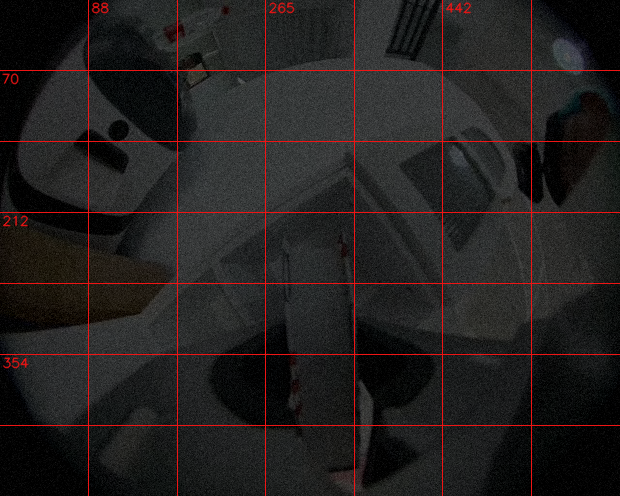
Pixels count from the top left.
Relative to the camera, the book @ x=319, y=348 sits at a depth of 9.2 centimeters.
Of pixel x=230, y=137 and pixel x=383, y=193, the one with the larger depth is pixel x=230, y=137.
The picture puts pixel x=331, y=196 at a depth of 26.0 centimeters.
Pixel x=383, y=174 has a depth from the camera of 20.7 centimeters.
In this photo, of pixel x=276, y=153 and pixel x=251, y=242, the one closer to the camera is pixel x=251, y=242.
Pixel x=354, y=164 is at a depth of 21.5 centimeters.
